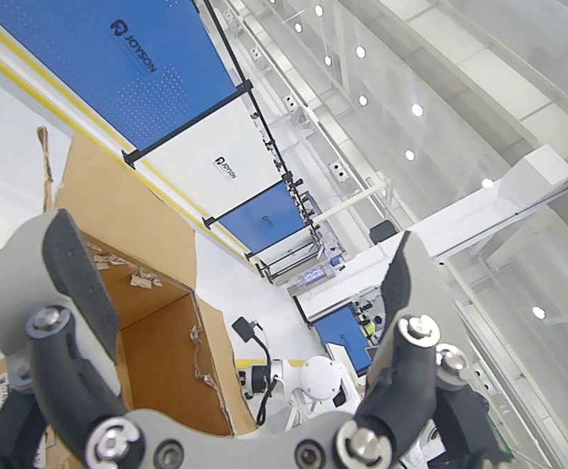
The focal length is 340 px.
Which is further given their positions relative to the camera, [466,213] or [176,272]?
[466,213]

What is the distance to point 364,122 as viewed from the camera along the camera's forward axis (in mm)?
9292

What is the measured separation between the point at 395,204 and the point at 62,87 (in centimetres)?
789.6

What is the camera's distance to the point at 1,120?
1.37 meters

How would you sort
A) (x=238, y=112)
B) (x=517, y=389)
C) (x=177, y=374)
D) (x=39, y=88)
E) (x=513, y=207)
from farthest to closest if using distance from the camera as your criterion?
1. (x=517, y=389)
2. (x=513, y=207)
3. (x=238, y=112)
4. (x=39, y=88)
5. (x=177, y=374)

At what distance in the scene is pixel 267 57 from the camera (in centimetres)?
897.4

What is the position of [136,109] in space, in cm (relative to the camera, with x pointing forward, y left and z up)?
(222.6, 103.9, 88.8)

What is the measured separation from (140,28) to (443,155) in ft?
25.73

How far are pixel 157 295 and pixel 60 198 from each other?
24.3 cm

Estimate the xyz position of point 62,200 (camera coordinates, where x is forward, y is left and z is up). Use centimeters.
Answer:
(32.7, 23.4, 3.6)

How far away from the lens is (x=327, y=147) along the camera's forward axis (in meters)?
8.88

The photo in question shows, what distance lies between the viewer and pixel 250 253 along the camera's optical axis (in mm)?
4993

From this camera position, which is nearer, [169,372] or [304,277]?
[169,372]

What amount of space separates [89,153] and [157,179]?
274.1cm

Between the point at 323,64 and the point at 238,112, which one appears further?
the point at 323,64

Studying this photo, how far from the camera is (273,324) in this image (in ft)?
15.57

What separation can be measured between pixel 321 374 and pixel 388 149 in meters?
9.15

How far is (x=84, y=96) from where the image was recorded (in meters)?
1.97

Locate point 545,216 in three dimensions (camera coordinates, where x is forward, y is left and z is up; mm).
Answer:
(7458, -5438, 375)

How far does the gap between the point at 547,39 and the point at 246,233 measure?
704.6 cm

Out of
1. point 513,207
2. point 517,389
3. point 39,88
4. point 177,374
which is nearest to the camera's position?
point 177,374

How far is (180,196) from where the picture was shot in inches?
128.85

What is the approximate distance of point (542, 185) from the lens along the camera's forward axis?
20.759ft
